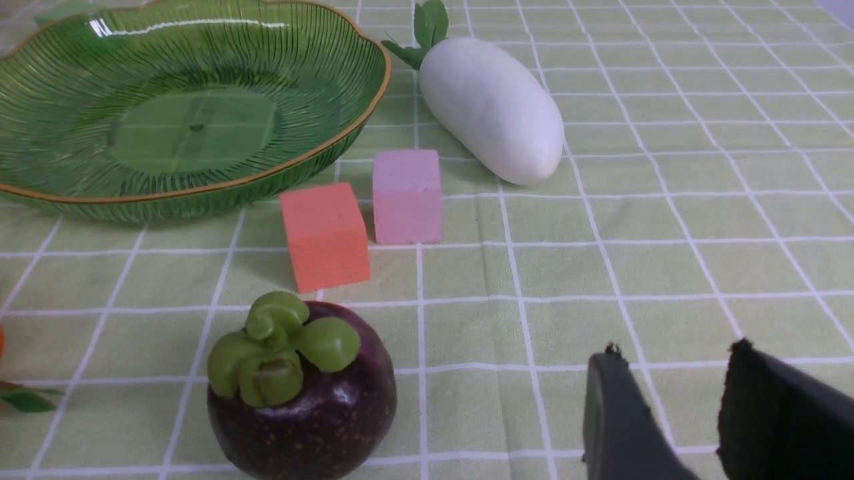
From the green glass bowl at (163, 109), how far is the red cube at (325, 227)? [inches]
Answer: Around 8.1 inches.
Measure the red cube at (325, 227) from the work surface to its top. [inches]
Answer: Around 1.4 inches.
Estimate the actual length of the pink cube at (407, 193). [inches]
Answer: Around 1.9 inches.
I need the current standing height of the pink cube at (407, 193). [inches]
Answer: Around 1.4 inches.
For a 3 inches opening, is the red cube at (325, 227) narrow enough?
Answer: Yes.
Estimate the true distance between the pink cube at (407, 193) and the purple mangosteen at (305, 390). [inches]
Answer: Around 5.0 inches.
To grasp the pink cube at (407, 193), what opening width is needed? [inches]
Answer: Around 1.3 inches.
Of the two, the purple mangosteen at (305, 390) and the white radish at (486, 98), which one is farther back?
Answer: The white radish.
